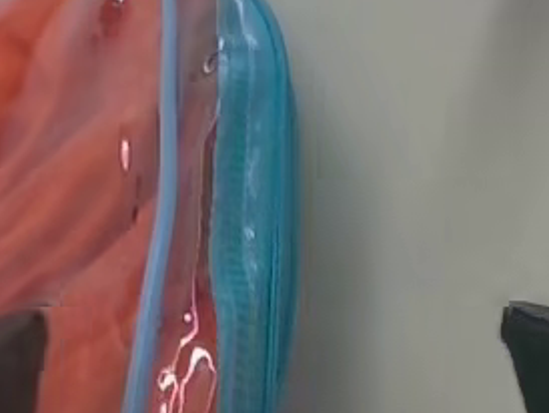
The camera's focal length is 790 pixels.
In this image, the depth of point (523,335) is roughly 9.7 cm.
The image puts point (329,157) at a depth of 18.8 cm.
Looking through the camera, point (525,251) is about 16.1 cm away.
Between point (329,157) and point (523,335), the distance is 9.6 cm.
The straight-line distance between point (125,259) and point (539,21) is 12.0 cm.
The distance between the camera and point (539,49) comes out to 19.6 cm.
